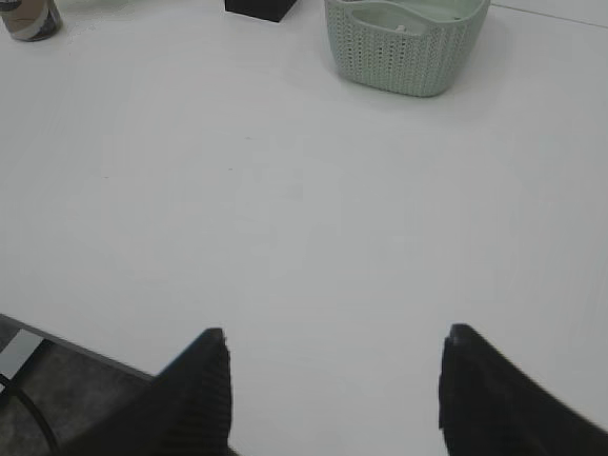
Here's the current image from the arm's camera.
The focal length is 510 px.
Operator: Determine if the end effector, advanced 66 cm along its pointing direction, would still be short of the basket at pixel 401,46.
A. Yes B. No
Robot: B. No
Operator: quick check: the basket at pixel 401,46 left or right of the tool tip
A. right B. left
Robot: A. right
